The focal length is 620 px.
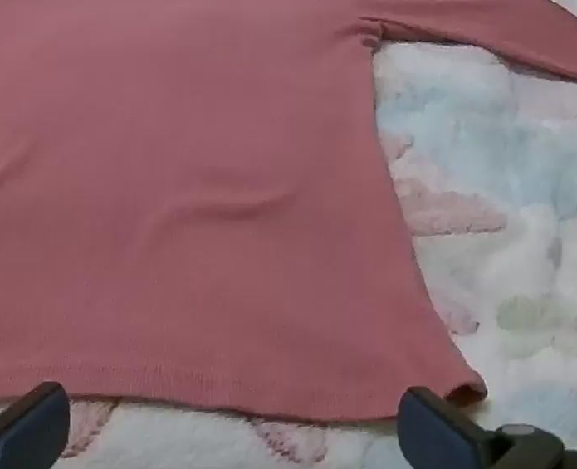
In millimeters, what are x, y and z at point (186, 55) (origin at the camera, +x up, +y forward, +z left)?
(136, 454, 76)

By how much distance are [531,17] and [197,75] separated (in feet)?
1.17

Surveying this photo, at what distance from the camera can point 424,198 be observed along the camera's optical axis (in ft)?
1.24

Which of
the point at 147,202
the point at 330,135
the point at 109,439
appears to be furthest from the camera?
the point at 330,135

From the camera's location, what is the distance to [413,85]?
47.4 cm

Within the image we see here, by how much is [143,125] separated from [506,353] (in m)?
0.26

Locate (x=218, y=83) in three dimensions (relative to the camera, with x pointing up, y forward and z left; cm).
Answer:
(10.8, 43.2, 4.9)

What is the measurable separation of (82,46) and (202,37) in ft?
0.31

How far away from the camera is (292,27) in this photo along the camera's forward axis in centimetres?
50.3

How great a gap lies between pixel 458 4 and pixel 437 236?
31.8cm

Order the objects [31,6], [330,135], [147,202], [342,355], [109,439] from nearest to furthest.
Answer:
[109,439]
[342,355]
[147,202]
[330,135]
[31,6]

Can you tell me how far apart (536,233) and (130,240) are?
0.24 metres

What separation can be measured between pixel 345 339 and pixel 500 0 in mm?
443

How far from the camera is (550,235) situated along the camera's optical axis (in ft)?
1.21

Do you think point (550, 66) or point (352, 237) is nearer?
point (352, 237)

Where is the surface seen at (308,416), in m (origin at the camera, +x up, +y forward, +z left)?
(-0.079, 0.265, -0.009)

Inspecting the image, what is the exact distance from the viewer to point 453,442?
0.10m

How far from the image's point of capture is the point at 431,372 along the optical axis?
28.0 cm

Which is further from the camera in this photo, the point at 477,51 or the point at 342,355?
the point at 477,51

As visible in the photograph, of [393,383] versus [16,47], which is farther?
[16,47]

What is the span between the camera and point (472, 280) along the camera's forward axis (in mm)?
341

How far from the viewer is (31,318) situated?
283mm

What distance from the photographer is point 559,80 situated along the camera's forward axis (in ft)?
1.71
